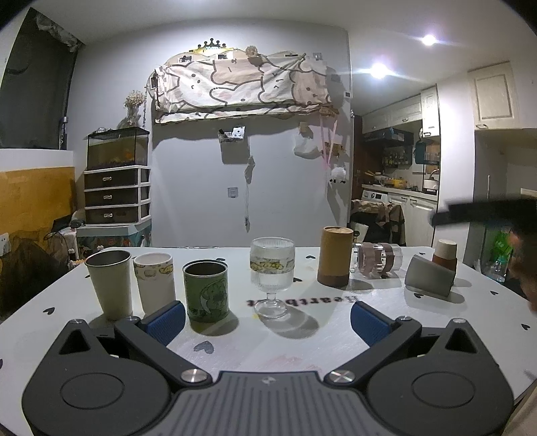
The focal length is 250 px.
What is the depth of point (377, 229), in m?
1.461
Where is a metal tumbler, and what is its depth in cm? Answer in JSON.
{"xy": [109, 283], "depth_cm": 32.7}
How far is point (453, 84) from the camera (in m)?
1.285
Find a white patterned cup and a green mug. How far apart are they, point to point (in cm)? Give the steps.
White patterned cup: pixel (154, 282), depth ≈ 34.1 cm
Green mug: pixel (206, 290), depth ≈ 36.1 cm
Gap in the image plane ≈ 7.7 cm
Depth gap = 36.1 - 34.1 = 2.0 cm
Total distance = √(gap in the image plane² + depth gap²) = √(7.7² + 2.0²) = 8.0 cm
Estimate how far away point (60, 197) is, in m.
1.027
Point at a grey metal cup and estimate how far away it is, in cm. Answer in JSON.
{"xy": [430, 276], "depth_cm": 45.9}
